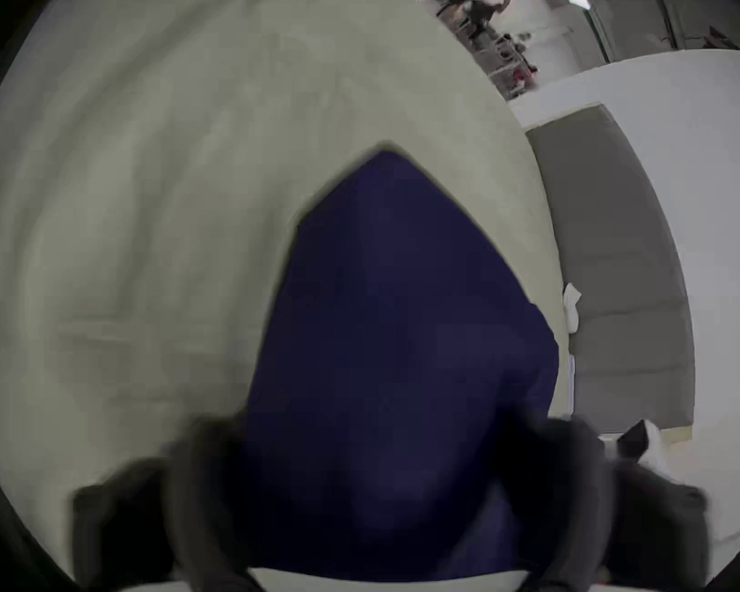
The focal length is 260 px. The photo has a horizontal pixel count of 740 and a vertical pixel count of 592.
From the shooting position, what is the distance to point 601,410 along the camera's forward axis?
43.4cm

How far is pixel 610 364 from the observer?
17.66 inches

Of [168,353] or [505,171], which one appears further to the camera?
[505,171]

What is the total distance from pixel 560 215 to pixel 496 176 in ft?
1.784

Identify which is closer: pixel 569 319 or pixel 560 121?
pixel 569 319

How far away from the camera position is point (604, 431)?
41.2cm

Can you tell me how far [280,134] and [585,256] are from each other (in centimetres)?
80.2

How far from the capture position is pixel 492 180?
11.49 inches

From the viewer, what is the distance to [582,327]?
0.535m

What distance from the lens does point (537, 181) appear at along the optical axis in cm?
61.6

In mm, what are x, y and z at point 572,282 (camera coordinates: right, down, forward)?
(572, -39, 585)

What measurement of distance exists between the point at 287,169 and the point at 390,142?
84mm

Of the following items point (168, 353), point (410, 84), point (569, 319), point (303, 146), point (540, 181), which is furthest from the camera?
point (540, 181)

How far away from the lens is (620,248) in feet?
1.567

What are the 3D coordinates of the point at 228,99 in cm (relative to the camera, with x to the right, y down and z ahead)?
(-7.3, -9.6, 9.2)

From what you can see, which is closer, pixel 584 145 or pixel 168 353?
pixel 168 353

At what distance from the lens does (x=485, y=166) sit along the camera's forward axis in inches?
11.11

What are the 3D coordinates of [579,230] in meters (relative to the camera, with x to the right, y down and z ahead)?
(0.622, -0.199, 0.586)

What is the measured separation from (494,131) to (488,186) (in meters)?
0.212

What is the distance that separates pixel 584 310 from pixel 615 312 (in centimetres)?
9.4

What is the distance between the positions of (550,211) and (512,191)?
19.11 inches

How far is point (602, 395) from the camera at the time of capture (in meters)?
0.445

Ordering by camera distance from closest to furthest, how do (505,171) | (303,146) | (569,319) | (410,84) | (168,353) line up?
(168,353) → (303,146) → (410,84) → (505,171) → (569,319)
